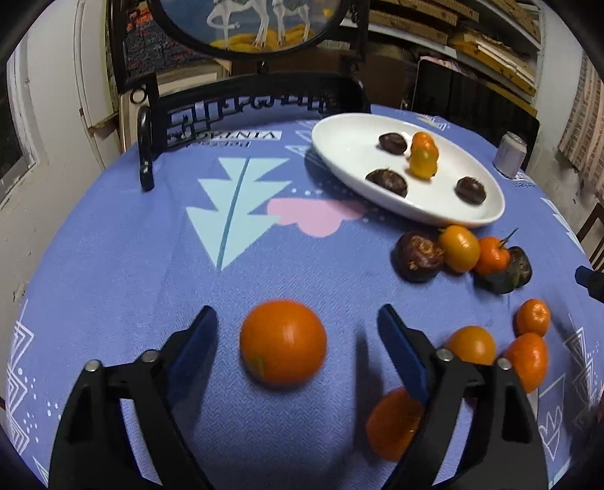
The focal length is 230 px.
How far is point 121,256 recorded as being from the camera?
0.161 metres

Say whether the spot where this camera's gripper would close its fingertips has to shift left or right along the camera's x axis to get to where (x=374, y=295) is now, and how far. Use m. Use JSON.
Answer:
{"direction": "right", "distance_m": 0.052}

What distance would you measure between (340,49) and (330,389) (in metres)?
1.164

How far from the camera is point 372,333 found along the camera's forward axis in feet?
0.438

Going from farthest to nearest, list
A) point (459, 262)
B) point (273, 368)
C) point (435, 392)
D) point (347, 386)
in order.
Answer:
point (459, 262) > point (347, 386) > point (273, 368) > point (435, 392)

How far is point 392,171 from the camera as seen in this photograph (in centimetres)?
20.2

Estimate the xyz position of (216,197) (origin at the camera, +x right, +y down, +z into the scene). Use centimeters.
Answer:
(-8.0, -4.7, 21.1)

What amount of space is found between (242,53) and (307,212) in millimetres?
249

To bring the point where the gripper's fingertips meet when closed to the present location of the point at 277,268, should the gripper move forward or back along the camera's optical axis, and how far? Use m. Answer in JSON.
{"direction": "forward", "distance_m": 0.032}

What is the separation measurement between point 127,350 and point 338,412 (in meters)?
0.138

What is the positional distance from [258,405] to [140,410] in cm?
7.6

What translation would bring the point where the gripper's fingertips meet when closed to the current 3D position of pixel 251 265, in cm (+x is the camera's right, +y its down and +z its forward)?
(-3.4, -2.1, 3.3)

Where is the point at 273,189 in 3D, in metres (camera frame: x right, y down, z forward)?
(-0.025, -0.056, 0.223)

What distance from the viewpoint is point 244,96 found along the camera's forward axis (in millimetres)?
283

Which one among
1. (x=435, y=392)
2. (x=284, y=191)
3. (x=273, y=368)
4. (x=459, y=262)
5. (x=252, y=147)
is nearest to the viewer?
(x=435, y=392)

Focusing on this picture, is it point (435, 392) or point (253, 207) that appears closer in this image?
point (435, 392)

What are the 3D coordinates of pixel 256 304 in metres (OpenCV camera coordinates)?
(-0.027, 0.037, 0.144)

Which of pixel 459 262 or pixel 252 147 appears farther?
pixel 252 147

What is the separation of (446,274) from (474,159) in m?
0.229

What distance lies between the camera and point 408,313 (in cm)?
14.2

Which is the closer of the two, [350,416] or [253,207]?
[350,416]

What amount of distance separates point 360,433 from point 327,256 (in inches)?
4.89

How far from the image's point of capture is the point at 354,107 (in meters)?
0.360

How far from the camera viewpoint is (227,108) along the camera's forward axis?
0.929ft

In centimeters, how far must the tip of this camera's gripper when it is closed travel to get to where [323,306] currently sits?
2.2

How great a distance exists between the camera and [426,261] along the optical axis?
0.484 feet

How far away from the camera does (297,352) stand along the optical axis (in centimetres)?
9.2
